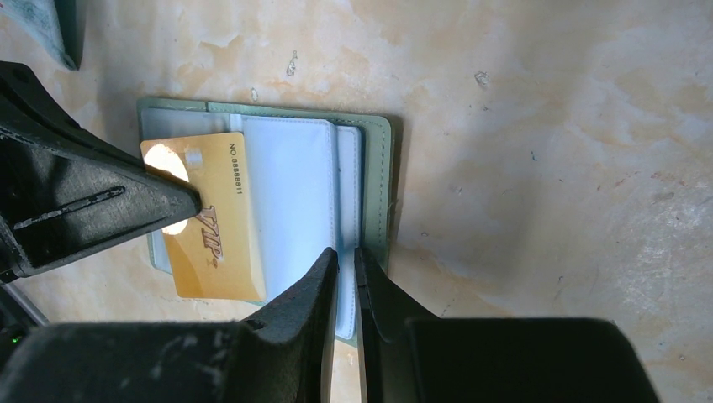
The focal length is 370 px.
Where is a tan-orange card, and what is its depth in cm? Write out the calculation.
Pixel: (211, 241)
Edges: (191, 137), (214, 297)
Size in the image = sqrt((214 - 191)^2 + (297 - 137)^2) = 162 px
Real size ≈ 8.5 cm
Distance = focal length * real size / size in the image = 370 * 8.5 / 162 = 19.4 cm
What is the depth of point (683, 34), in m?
0.094
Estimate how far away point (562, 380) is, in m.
0.030
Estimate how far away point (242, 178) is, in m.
0.173
